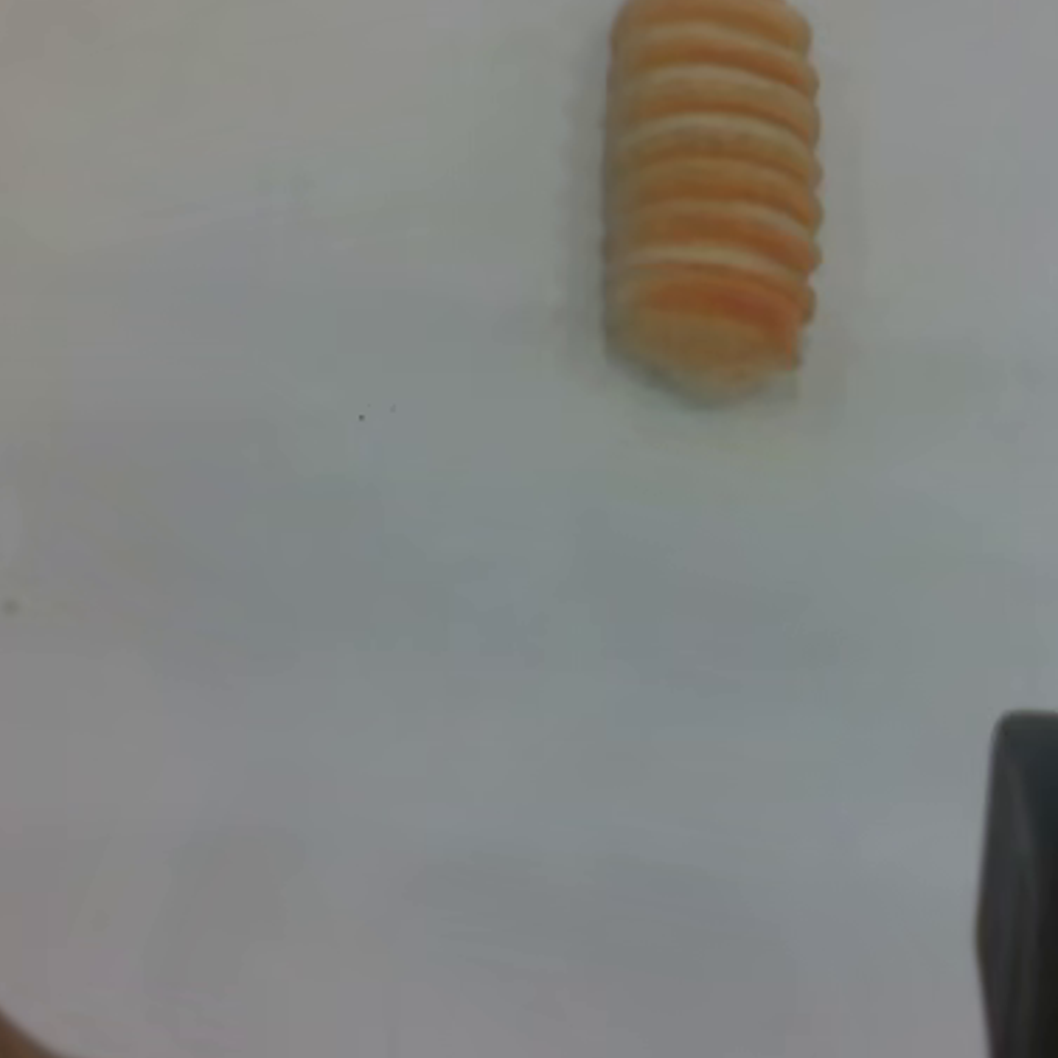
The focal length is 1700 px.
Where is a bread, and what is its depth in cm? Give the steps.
Position in the image: (714, 214)
Edges: (607, 178), (818, 178)
Apparent span = 818 - 607 = 211 px
True span ≈ 6.1 cm
Depth = focal length · true span / apparent span = 1700 · 6.1 / 211 = 49.1 cm
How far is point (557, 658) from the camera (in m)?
0.449
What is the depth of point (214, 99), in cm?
53.7
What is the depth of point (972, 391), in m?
0.500
